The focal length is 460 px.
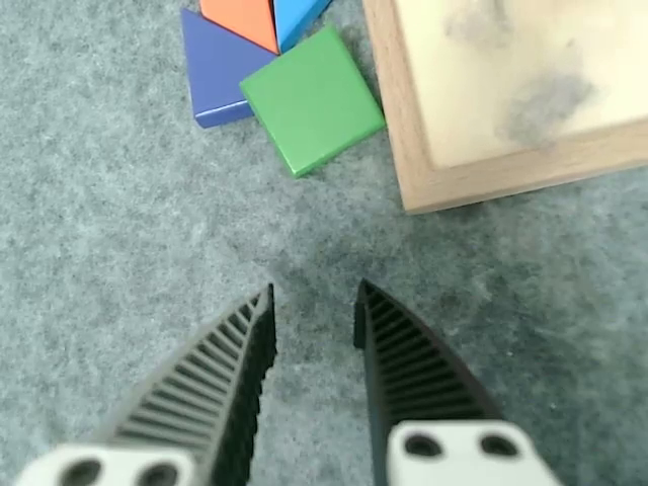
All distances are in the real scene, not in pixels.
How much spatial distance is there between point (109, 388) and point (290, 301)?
0.240ft

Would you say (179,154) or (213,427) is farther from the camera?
(179,154)

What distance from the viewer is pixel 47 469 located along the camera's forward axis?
6.7 cm

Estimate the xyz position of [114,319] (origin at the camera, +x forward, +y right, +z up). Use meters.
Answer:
(0.165, -0.074, -0.026)

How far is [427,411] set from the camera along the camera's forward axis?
3.29 inches

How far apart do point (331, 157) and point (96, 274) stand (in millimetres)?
97

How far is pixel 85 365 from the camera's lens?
0.166 meters

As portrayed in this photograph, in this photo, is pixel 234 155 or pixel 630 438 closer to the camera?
pixel 630 438

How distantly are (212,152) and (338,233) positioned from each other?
0.181ft

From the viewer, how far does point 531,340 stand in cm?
13.0

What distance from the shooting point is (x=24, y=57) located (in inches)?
7.56

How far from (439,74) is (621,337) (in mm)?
92

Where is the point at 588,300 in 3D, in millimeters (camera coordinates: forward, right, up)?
(127, 74, -14)

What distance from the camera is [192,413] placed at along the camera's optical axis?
0.084 meters

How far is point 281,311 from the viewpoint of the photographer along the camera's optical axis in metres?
0.148

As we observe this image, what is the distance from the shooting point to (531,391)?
0.128m

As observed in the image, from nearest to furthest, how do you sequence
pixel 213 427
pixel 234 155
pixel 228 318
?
pixel 213 427 → pixel 228 318 → pixel 234 155
